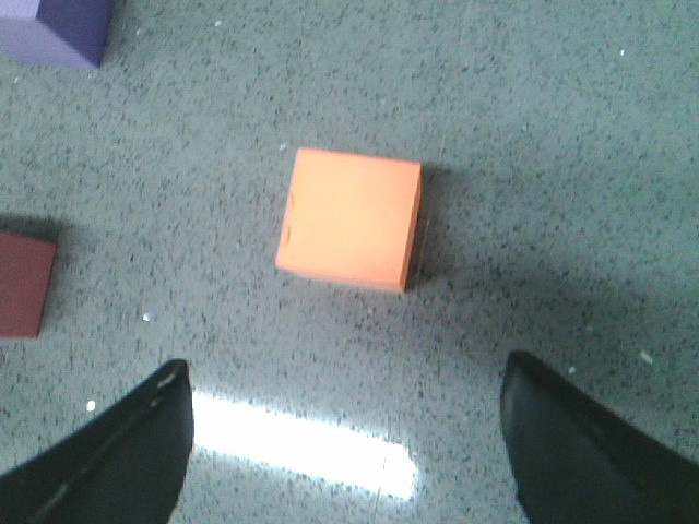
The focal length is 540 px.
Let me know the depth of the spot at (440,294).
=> 0.302 meters or so.
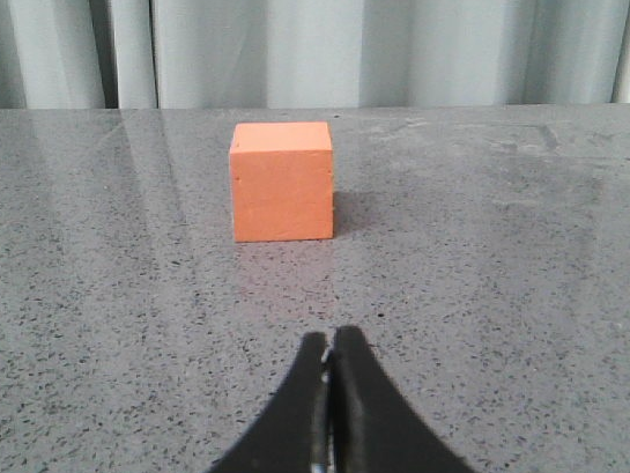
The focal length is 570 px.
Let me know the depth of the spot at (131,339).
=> 0.270 meters or so.
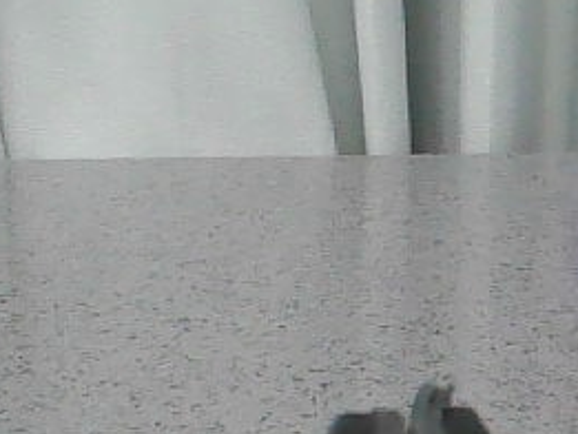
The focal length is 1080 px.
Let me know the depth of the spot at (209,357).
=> 0.395 meters or so.
